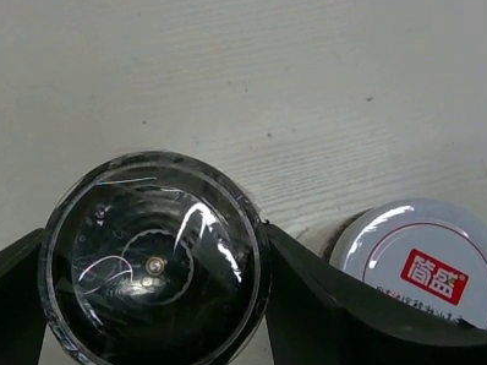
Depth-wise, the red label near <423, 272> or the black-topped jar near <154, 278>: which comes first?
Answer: the black-topped jar
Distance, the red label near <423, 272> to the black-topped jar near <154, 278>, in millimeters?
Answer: 96 millimeters
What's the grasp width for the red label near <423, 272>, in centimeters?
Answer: 1.1 centimeters
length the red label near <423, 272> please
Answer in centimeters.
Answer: 2.0 centimeters
